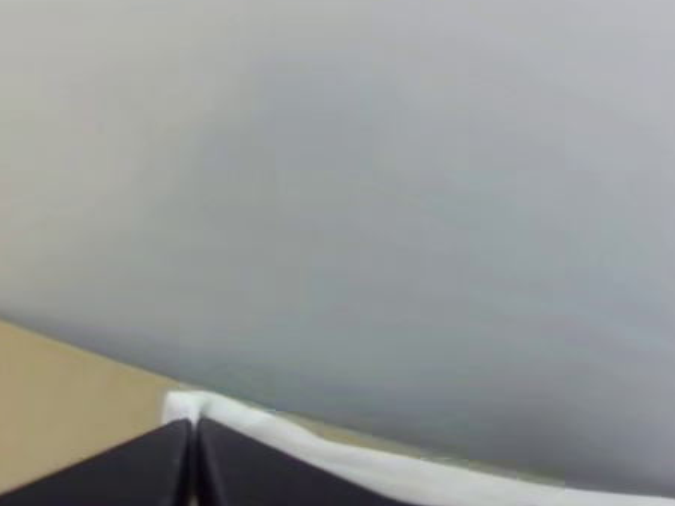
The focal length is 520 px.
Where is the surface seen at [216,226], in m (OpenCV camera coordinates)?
(-0.065, -0.015, 0.275)

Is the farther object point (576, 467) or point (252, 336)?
point (576, 467)

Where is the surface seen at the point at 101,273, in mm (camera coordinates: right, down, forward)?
(-146, 12, 299)

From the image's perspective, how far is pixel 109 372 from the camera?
30.5 cm

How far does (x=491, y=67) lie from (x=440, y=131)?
1.58 inches

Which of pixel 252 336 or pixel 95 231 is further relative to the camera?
pixel 252 336

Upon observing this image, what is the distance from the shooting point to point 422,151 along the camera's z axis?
0.244 meters

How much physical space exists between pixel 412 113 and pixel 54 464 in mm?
265

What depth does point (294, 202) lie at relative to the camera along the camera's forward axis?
10.42 inches

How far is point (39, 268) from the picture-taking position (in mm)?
301

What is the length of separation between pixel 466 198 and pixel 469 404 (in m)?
0.143

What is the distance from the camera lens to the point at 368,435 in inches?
12.53

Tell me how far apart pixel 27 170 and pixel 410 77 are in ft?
0.719

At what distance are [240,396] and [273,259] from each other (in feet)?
0.372

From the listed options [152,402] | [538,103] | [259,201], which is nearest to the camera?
[538,103]

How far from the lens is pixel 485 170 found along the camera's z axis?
0.805 feet

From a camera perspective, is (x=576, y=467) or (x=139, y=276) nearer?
(x=139, y=276)

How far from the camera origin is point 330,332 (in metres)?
0.306

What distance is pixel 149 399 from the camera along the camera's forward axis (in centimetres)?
29.5

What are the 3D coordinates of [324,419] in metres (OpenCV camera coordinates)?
(-0.006, 0.112, 0.342)

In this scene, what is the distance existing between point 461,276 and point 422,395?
91mm

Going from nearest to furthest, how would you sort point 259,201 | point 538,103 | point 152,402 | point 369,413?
point 538,103
point 259,201
point 152,402
point 369,413

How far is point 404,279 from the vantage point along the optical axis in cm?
28.2
